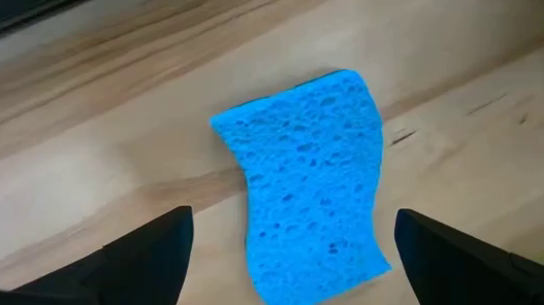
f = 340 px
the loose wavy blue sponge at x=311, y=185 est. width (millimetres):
61
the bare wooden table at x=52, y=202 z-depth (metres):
0.137
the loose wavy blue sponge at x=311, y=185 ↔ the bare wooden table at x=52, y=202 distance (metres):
0.108
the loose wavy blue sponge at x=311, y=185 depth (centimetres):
14.3
